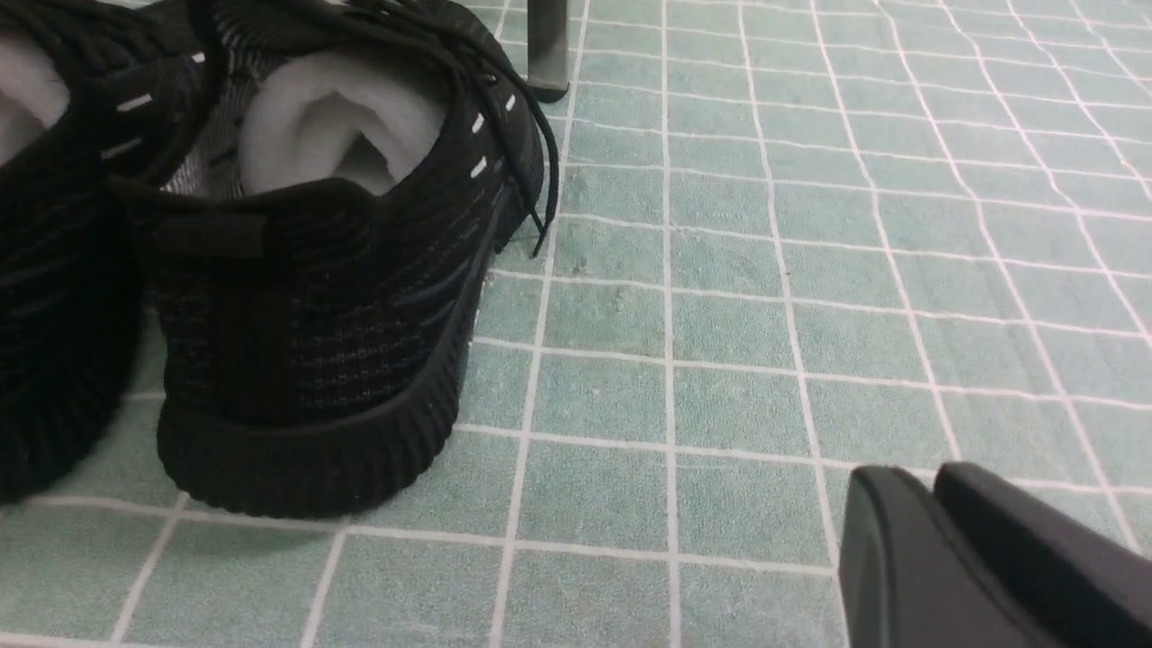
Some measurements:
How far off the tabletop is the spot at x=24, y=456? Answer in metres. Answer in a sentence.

Its height is 0.016 m.

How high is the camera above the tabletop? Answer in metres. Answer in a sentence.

It's 0.211 m up.

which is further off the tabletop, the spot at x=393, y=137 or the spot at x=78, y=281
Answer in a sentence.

The spot at x=393, y=137 is higher.

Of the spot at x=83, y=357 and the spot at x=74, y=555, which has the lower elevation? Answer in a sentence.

It's the spot at x=74, y=555.

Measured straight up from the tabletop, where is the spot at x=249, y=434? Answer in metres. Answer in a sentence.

It's 0.038 m up.

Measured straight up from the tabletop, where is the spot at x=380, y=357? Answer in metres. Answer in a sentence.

It's 0.046 m up.

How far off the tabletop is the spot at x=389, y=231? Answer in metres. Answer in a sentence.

Its height is 0.079 m.

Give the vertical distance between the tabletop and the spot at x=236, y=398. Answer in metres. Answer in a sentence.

It's 0.046 m up.

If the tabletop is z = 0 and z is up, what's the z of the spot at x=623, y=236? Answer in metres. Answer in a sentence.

Its height is 0.000 m.

